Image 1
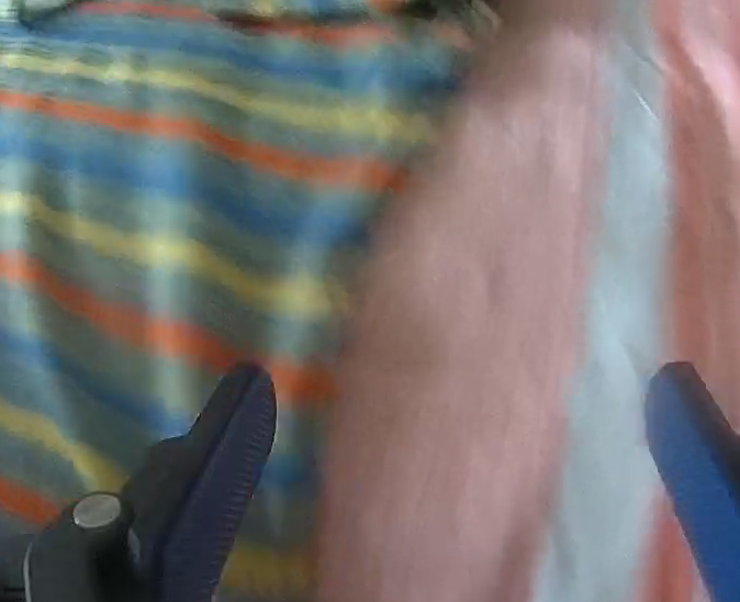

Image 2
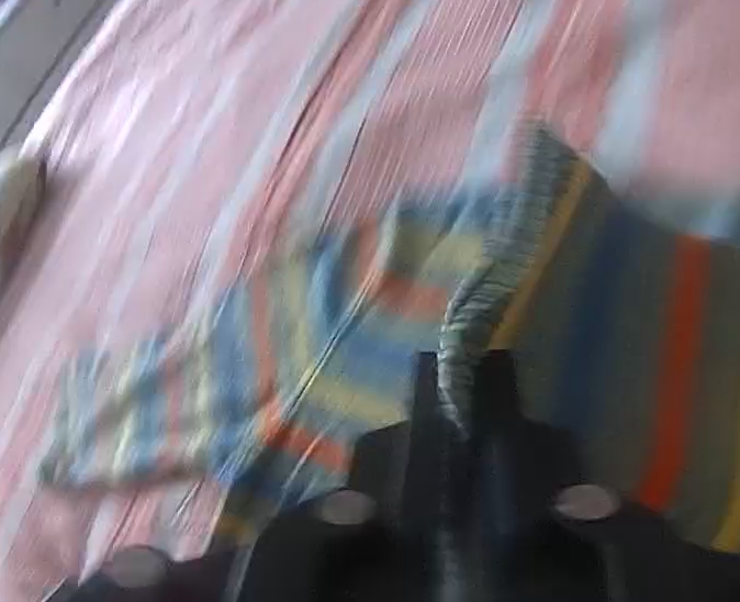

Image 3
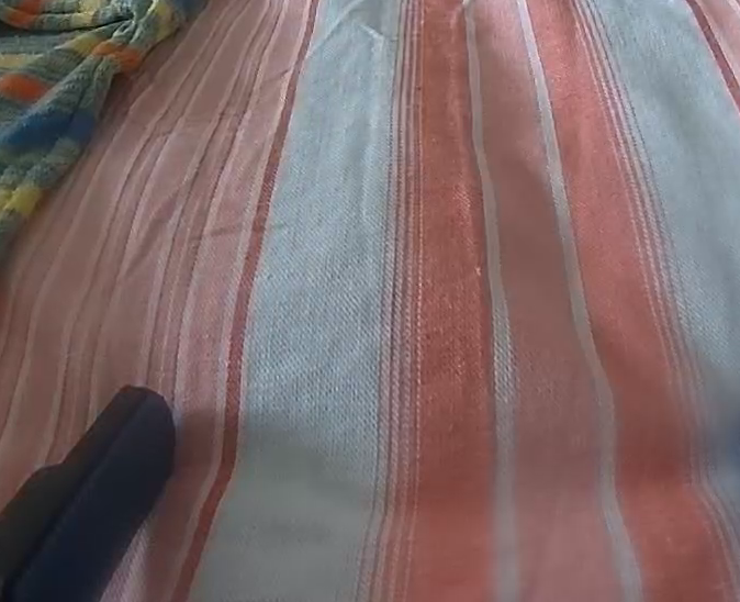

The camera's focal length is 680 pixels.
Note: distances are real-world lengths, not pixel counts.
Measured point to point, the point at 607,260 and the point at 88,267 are 10 cm apart.
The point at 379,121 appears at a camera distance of 14 cm.
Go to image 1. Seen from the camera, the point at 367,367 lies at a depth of 21 cm.
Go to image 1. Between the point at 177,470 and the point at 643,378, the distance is 15 cm.
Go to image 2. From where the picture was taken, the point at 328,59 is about 47 cm away.
